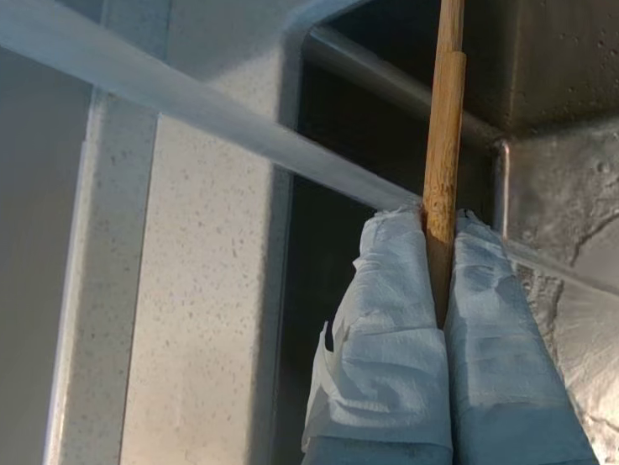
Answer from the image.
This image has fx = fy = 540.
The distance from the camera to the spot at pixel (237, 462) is 297mm.
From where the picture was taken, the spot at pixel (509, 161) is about 435mm away.
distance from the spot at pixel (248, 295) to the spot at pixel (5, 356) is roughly 196mm
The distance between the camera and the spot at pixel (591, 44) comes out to 310mm.
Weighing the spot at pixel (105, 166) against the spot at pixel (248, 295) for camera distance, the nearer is the spot at pixel (248, 295).
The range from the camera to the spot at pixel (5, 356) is 395mm.
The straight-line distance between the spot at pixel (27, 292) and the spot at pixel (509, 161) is 377mm.
